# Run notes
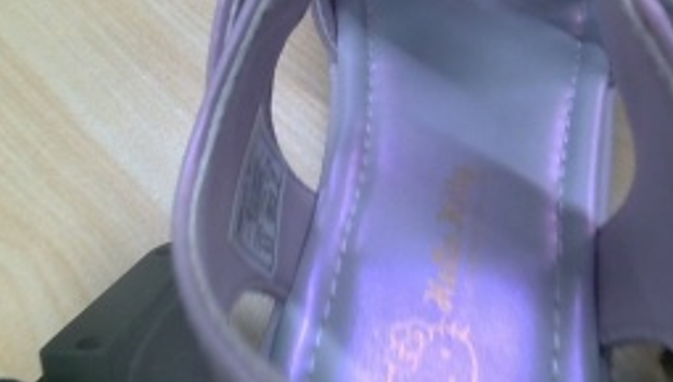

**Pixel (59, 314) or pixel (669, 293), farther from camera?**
Pixel (59, 314) is further away.

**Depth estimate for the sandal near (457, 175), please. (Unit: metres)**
I'd estimate 0.099 metres.

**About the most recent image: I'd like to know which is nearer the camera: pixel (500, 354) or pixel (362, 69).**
That's pixel (500, 354).

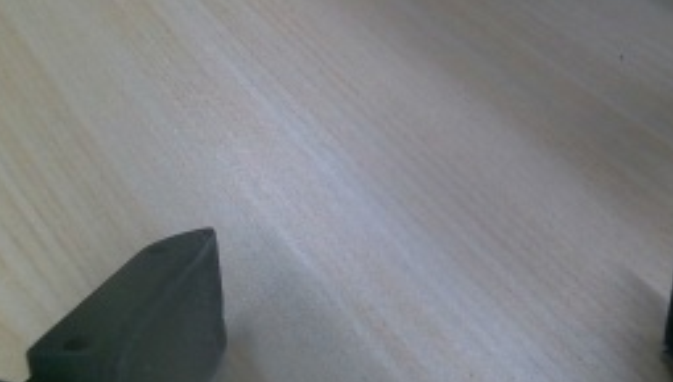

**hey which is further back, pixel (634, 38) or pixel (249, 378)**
My answer is pixel (634, 38).

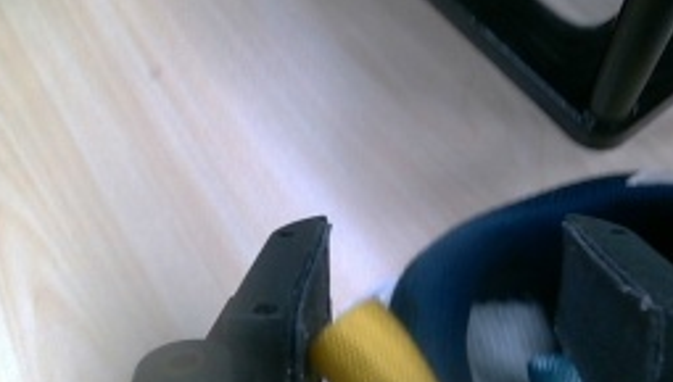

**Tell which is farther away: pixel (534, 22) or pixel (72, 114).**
My answer is pixel (72, 114).

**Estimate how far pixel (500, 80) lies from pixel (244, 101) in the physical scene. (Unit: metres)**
Approximately 0.103 metres.

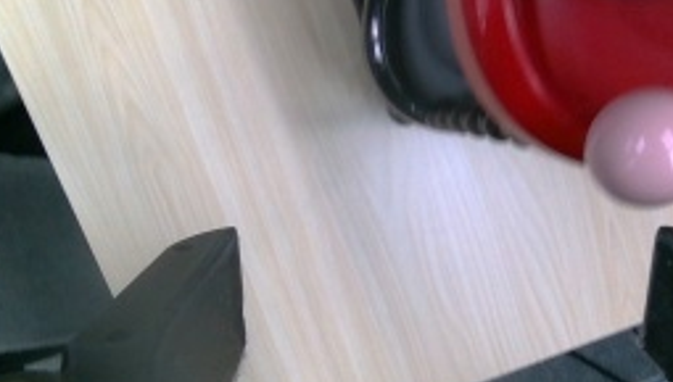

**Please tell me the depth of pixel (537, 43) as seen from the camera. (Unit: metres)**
The depth is 0.168 metres.

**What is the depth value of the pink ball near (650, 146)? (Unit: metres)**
0.135 metres from the camera.

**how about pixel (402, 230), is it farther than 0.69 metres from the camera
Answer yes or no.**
no

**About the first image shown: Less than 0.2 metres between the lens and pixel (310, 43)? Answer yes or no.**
yes

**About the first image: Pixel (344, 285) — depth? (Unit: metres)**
Around 0.091 metres.

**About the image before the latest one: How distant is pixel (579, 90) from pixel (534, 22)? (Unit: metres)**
Around 0.035 metres, point to point.

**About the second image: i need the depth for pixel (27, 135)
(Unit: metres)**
I'd say 0.136 metres.

